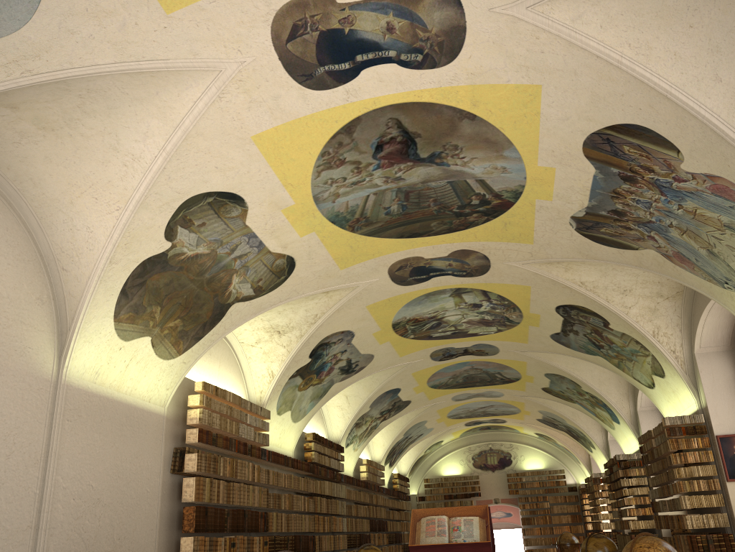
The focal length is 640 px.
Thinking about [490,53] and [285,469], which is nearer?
[490,53]

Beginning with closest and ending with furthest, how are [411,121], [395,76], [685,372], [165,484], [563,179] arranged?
[395,76] → [411,121] → [563,179] → [165,484] → [685,372]

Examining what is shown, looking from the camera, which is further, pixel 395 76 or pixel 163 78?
pixel 395 76

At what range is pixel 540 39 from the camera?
7.89 m

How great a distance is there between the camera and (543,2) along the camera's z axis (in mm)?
7338

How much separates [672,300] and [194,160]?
1124 centimetres

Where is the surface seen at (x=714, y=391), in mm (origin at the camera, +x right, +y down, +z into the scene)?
(7977, 2356, 14629)

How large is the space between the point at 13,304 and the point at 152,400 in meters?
3.80

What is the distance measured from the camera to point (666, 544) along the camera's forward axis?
950 cm

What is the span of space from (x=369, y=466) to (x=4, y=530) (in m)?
20.5

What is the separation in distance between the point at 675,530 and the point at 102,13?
69.2 feet

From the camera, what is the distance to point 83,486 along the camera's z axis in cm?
999

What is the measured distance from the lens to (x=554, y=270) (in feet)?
48.2

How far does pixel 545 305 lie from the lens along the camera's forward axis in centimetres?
1690

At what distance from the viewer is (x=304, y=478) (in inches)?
746

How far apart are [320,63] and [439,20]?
167 centimetres

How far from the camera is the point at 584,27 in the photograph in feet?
24.9

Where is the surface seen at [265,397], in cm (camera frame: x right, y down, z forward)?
(-274, 292, 1707)

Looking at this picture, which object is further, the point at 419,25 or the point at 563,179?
the point at 563,179

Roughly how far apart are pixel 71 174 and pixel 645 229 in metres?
9.37

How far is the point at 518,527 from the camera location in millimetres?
40484

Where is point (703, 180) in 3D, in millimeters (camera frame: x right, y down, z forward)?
(4800, -1550, 9085)

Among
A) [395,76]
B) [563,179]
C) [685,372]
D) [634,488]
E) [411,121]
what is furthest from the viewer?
[634,488]
